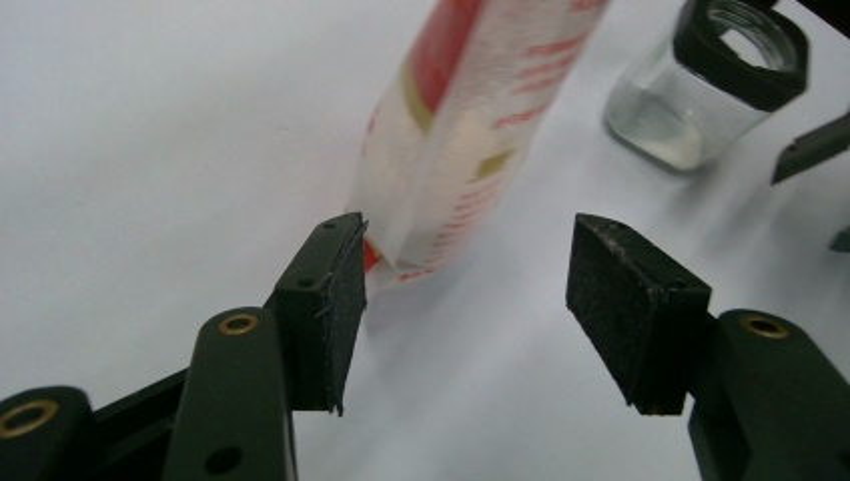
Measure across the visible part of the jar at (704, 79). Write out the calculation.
Physical size ≈ 7.1 cm
Edge pixels: (667, 39), (750, 129)
Size in the image = √((750 - 667)² + (129 - 39)²) = 122 px
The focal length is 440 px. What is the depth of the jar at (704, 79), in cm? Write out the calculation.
Depth = focal length × physical size / size in the image = 440 × 7.1 / 122 = 25.6 cm
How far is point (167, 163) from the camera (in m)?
0.209
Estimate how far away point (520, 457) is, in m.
0.197
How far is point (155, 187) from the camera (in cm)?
20.3
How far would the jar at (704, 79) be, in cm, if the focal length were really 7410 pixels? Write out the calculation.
Depth = focal length × physical size / size in the image = 7410 × 7.1 / 122 = 431.2 cm
